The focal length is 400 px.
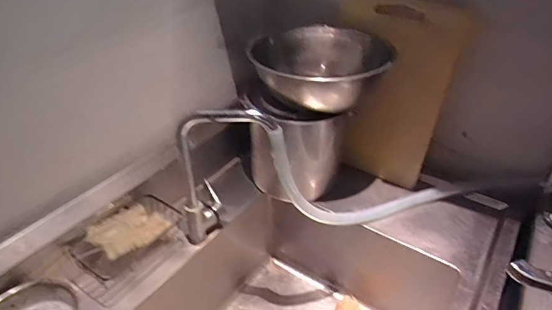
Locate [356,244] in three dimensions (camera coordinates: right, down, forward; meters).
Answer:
(0.208, 0.232, 1.038)

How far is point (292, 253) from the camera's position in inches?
47.69

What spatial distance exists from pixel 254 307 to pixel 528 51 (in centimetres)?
99.2

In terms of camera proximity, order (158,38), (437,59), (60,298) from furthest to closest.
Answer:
(437,59), (158,38), (60,298)

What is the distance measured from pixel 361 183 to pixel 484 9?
545 mm

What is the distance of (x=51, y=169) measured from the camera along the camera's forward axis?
0.835m

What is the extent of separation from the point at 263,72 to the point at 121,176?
0.400 m

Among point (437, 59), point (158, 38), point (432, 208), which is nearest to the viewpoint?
point (158, 38)

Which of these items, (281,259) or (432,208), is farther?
(281,259)

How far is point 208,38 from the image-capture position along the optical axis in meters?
1.077

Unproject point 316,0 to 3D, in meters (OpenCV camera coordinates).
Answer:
(0.122, -0.463, 1.209)

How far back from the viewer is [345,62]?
0.980m

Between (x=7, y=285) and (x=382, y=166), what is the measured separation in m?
0.911

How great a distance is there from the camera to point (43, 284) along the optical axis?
71.0 cm

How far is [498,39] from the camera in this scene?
106.2cm

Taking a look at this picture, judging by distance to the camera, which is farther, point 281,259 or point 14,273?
point 281,259

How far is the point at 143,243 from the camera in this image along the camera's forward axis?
2.794ft

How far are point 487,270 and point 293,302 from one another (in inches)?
20.51

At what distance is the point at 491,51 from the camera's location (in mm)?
1123

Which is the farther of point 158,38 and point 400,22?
point 400,22

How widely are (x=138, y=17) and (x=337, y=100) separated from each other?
1.570ft

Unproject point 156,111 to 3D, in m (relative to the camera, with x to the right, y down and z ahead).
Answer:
(-0.286, -0.105, 0.965)

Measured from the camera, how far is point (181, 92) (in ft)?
3.411
